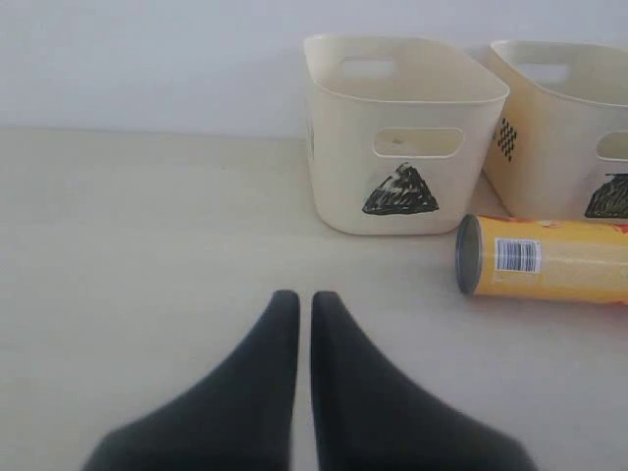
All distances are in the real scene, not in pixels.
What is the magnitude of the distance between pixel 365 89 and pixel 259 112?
0.152 m

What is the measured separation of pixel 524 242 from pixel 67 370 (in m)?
0.342

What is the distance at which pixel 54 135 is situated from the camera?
0.675 metres

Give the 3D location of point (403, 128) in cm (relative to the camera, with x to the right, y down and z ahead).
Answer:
(7.9, -7.4, 41.7)

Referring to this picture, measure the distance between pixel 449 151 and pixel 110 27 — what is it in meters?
0.456

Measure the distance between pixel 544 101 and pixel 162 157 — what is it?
0.449 m

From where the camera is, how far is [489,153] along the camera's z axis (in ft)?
2.032

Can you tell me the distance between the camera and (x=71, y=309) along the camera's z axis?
0.385 m

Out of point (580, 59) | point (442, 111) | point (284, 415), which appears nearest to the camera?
point (284, 415)

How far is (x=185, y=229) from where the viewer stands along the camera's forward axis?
48.8cm

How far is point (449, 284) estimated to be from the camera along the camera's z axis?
43.0cm

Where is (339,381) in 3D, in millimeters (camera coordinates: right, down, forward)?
(4, 26, 75)

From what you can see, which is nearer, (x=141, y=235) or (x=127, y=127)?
(x=141, y=235)

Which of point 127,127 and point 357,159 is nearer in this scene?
point 357,159

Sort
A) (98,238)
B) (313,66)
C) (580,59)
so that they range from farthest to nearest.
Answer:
(580,59)
(313,66)
(98,238)

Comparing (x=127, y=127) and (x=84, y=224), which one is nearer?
(x=84, y=224)

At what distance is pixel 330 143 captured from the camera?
17.37 inches

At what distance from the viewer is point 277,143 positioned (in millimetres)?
682

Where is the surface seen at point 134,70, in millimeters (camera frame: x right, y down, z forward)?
(-236, -191, 649)

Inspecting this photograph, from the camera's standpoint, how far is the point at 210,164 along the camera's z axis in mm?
618

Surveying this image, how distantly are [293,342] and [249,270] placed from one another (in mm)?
352

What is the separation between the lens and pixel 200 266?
0.437m

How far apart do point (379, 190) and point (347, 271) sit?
0.268 ft
